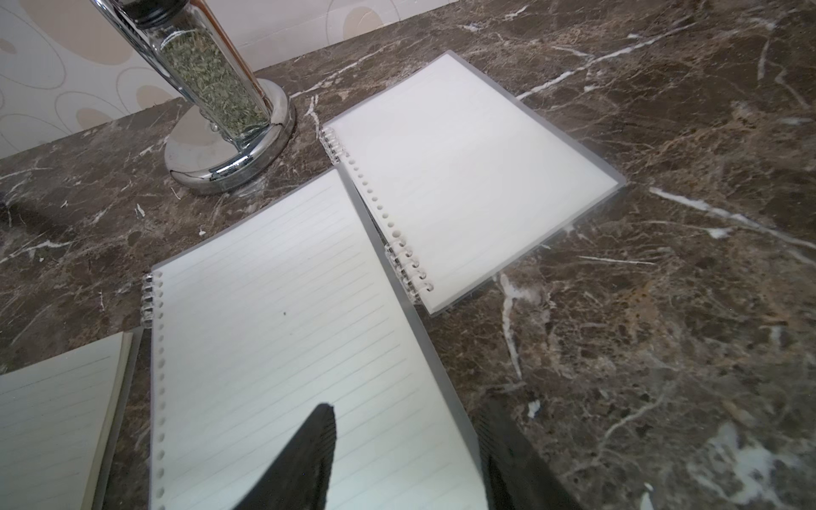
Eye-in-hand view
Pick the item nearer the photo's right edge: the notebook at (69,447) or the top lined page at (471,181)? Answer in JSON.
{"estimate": "the top lined page"}
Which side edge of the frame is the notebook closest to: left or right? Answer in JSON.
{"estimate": "left"}
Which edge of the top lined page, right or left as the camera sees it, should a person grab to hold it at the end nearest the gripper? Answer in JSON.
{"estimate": "left"}
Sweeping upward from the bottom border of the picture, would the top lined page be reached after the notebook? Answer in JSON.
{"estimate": "yes"}
